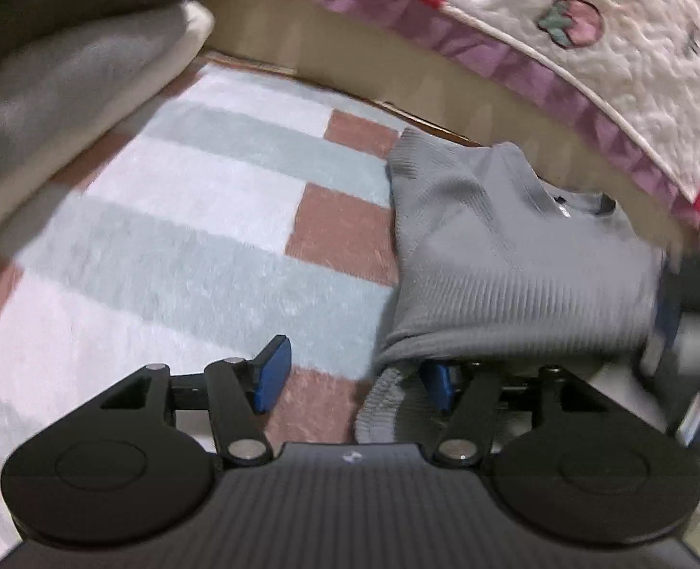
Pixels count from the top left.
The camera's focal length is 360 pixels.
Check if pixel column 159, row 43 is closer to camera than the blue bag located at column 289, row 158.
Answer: I can't answer that: there isn't a blue bag in the photo.
Is there a checkered rug in this image?
Answer: Yes
